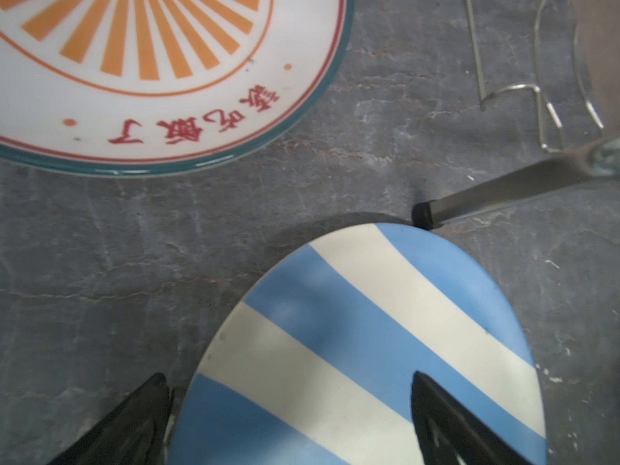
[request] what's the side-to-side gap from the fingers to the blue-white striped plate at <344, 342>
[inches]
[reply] right 1 inch
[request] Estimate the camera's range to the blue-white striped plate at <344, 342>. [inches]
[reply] roughly 5 inches
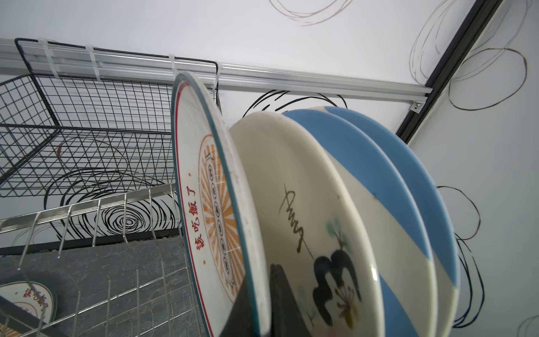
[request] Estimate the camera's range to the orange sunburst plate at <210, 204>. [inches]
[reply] roughly 6 inches
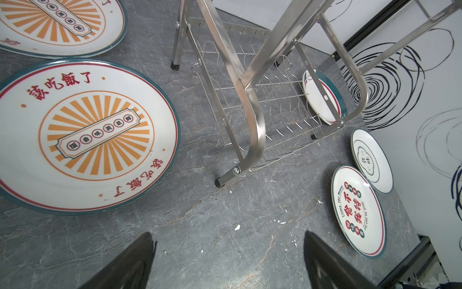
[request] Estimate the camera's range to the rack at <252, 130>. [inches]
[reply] roughly 6 inches
